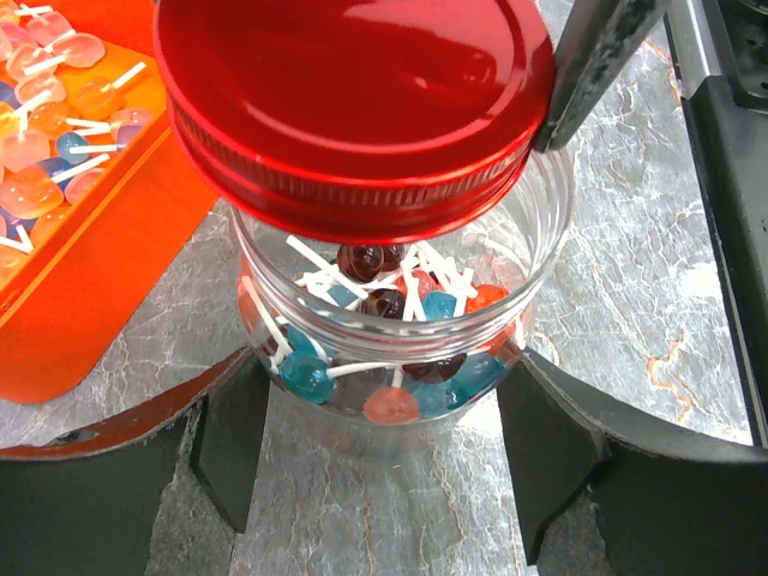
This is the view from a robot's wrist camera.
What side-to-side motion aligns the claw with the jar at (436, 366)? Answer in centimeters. For the jar at (436, 366): 1.3 cm to the right.
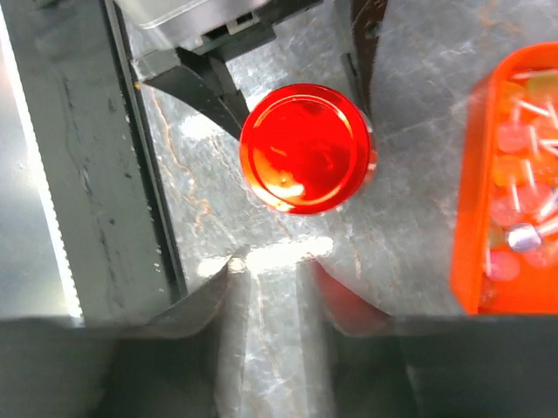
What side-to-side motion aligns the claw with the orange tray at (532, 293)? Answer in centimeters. For the orange tray at (532, 293): 19.6 cm to the right.
